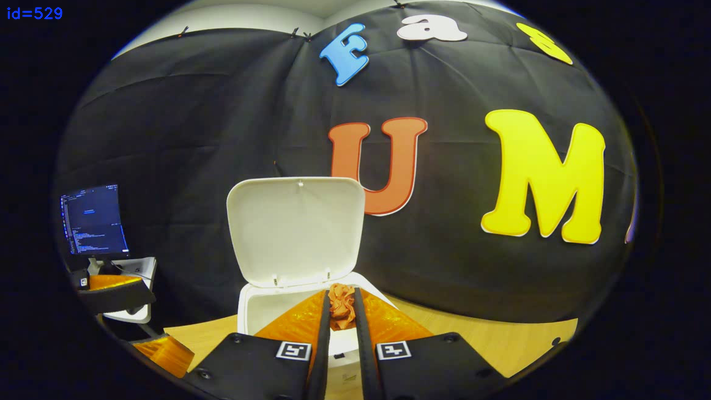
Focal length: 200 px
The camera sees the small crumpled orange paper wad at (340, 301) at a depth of 123 millimetres.
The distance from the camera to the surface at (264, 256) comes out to 256 millimetres.
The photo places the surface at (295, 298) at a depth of 279 millimetres.
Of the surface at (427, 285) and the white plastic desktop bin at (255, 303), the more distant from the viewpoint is the surface at (427, 285).
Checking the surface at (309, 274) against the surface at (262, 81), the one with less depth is the surface at (309, 274).
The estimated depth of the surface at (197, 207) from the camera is 693 millimetres.
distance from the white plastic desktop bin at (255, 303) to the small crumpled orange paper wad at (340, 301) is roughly 215 millimetres
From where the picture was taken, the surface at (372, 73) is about 517 millimetres away.
